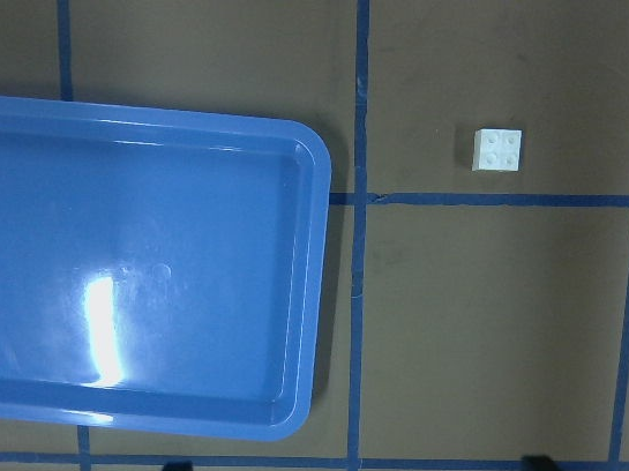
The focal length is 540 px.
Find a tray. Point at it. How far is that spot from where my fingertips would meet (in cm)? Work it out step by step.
Where the fingertips would meet: at (353, 470), depth ~ 16.0 cm
Tray: at (133, 256), depth ~ 46.5 cm
Ahead = object depth - fingertip depth = 46.5 - 16.0 = 30.5 cm
Right of the fingertips ~ -16.8 cm
Down from the fingertips ~ -7.5 cm
Total distance = sqrt(ahead**2 + right**2 + down**2) = sqrt(30.5**2 + (-16.8)**2 + (-7.5)**2) = 35.6 cm
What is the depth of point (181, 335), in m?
0.475
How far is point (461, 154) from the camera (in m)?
0.450
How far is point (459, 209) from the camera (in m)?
0.458
